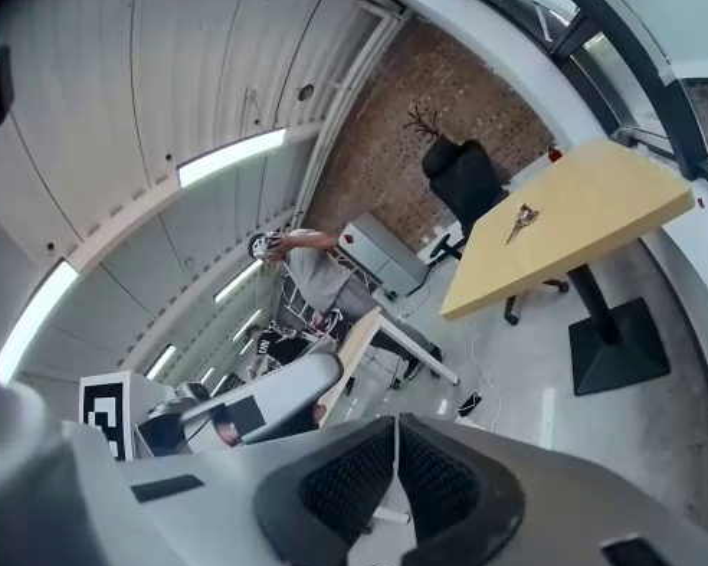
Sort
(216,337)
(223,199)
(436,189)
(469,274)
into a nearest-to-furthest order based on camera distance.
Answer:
1. (469,274)
2. (436,189)
3. (223,199)
4. (216,337)

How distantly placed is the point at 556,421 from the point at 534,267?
0.793 m

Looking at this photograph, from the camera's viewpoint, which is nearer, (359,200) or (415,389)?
(415,389)

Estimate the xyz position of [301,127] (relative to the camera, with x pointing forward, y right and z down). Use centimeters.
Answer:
(283.8, -81.0, -220.2)

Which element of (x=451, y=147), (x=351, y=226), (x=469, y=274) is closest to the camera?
(x=469, y=274)

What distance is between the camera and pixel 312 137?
330.2cm

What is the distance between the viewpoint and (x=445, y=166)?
1305mm

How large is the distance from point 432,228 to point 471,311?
10.381 feet

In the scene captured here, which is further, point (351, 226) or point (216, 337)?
point (216, 337)

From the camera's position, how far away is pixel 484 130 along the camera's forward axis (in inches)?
82.03

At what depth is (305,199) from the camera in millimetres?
4031

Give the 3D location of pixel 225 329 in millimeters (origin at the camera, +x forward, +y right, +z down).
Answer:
(5118, -3223, 1066)

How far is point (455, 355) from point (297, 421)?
1637 mm

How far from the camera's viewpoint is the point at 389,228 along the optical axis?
3.785 metres

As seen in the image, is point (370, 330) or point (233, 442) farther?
point (370, 330)

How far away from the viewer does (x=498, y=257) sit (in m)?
0.504

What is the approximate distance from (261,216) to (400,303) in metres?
2.997

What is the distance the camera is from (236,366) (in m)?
5.358

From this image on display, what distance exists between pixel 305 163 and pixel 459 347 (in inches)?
154.46

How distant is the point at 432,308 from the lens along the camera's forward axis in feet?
8.373

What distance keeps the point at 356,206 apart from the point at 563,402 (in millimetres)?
3876

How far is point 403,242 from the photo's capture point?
3.803m

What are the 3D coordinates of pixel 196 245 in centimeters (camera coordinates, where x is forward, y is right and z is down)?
(289.5, -225.9, -56.2)
